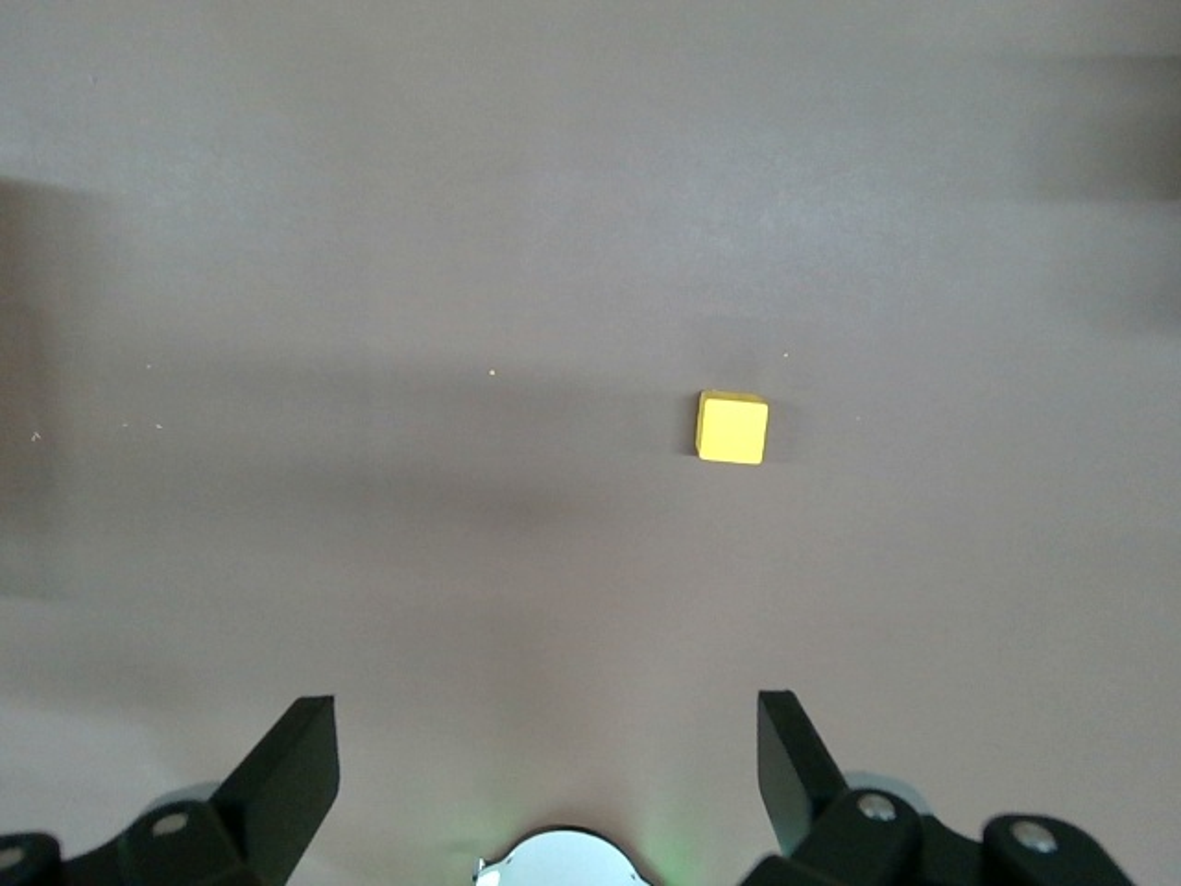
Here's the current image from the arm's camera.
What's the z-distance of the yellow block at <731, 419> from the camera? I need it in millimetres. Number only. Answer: 558
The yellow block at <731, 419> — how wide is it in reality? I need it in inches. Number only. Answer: 2
